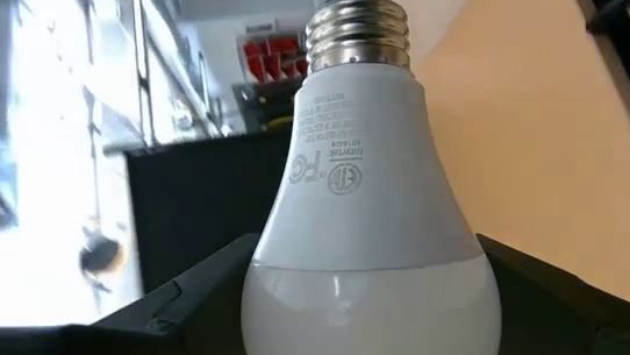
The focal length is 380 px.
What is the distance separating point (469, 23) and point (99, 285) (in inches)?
112.27

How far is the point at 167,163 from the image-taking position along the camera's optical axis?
104.9 cm

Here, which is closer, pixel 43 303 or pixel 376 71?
pixel 376 71

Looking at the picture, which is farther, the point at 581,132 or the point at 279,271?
the point at 581,132

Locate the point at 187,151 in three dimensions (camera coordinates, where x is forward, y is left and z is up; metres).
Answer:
(1.071, 0.352, 0.070)

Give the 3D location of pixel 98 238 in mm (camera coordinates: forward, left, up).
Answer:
(2767, 1548, -434)

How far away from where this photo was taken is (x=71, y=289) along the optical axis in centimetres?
256.8

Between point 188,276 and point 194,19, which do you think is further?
point 194,19

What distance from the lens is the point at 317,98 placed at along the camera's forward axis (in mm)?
97

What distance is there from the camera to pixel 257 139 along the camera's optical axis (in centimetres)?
112.9

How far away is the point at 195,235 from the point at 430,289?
101.9 cm

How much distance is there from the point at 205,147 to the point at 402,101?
1047 mm

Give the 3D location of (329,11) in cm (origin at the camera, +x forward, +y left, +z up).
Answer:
(10.4, -0.4, 4.6)

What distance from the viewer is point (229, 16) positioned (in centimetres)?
525.1

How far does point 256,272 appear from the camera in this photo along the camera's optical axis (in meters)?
0.081

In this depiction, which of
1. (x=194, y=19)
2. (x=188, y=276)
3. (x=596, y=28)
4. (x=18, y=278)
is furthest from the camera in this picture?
(x=194, y=19)

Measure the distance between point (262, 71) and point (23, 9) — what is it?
2702 millimetres

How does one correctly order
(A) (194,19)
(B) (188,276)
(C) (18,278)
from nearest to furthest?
(B) (188,276) < (C) (18,278) < (A) (194,19)

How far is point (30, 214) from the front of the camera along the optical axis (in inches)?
98.87

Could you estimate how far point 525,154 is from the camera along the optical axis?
0.678 m

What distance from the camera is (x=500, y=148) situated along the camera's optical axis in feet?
2.482

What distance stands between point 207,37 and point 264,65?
0.857m

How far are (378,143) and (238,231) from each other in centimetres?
101.1
